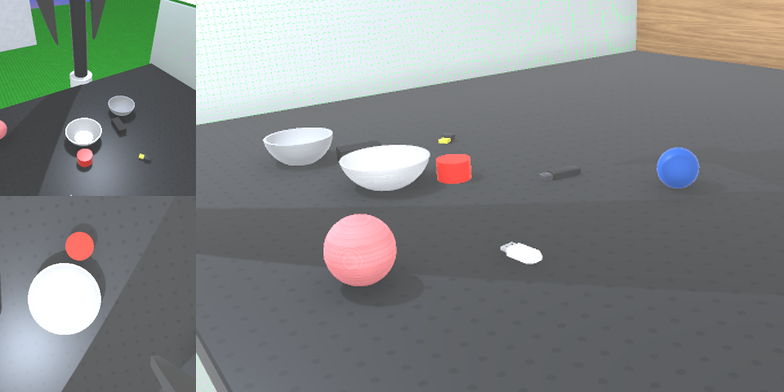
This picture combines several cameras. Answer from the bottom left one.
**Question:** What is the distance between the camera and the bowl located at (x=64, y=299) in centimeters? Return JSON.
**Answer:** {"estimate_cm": 41.8}

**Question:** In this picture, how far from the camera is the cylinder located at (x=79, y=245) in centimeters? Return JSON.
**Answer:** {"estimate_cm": 38.9}

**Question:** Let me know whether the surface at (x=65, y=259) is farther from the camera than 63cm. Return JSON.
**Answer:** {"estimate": false}

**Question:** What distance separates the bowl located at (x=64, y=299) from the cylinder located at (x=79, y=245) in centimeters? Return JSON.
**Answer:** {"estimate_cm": 8.3}

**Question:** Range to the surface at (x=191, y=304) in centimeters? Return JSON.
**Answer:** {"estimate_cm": 43.9}

